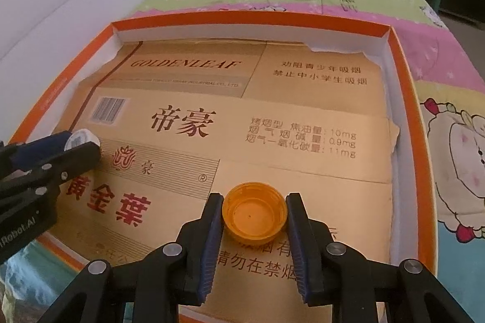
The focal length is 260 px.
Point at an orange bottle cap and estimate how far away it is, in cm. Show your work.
Location: (254, 217)
Opposite edges: (254, 181), (254, 247)
Span in pixels = 247 - 181 = 66 px
Real span: about 3.1 cm
Distance from the camera = focal length * real span / span in pixels = 260 * 3.1 / 66 = 12.2 cm
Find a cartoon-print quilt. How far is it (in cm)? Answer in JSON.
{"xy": [467, 149], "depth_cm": 13.9}
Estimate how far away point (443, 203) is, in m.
0.120
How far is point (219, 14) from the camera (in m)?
0.219
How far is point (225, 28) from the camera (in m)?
0.227
